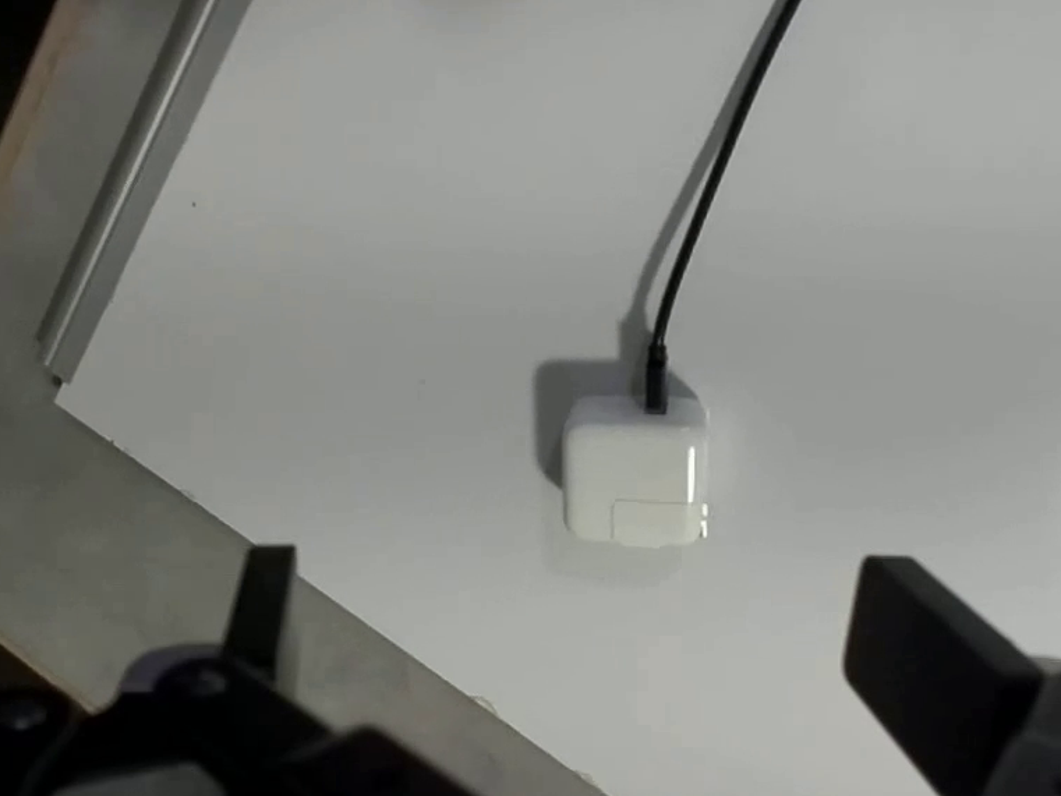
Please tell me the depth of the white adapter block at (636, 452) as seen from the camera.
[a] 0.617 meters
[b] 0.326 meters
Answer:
[b] 0.326 meters
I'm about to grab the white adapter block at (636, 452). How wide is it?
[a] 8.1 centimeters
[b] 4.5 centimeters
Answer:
[b] 4.5 centimeters
